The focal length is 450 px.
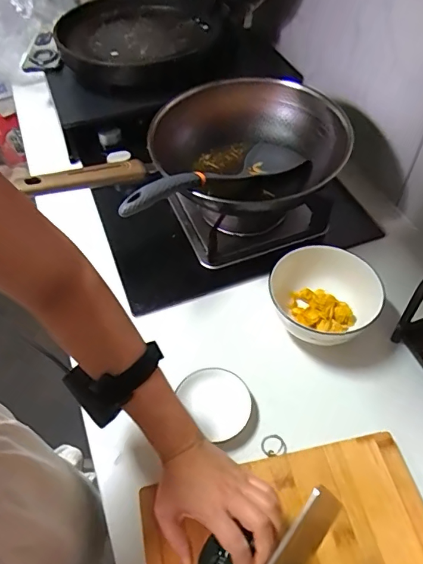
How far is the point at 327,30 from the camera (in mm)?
863

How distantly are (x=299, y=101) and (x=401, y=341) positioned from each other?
0.43 metres

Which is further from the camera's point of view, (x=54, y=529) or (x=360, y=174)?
(x=360, y=174)

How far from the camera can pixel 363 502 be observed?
0.50m

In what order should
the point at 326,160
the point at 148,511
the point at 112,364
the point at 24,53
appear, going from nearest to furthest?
1. the point at 112,364
2. the point at 148,511
3. the point at 326,160
4. the point at 24,53

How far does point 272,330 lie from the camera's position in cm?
66.6

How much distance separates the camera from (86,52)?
873 mm

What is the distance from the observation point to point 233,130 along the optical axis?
796mm

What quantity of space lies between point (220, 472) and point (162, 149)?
49.5 centimetres

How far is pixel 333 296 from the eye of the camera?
663 mm

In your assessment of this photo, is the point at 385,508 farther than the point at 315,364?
No

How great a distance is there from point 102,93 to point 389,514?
32.85 inches

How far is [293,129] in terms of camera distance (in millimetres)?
779

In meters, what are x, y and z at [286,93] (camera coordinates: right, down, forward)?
(0.129, -0.325, 0.781)

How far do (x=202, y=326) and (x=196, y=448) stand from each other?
0.25 metres

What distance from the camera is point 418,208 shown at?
1.04 metres

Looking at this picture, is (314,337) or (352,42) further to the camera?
(352,42)

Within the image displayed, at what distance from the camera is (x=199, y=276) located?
2.380 feet

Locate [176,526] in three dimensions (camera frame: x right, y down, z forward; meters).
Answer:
(-0.034, 0.234, 0.431)

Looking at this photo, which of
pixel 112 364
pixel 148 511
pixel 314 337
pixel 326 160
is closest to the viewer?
pixel 112 364

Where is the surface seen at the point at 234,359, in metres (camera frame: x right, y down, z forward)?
(0.034, 0.113, 0.659)

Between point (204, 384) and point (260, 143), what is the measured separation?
43.7 centimetres

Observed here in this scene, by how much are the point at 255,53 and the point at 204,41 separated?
0.417 ft
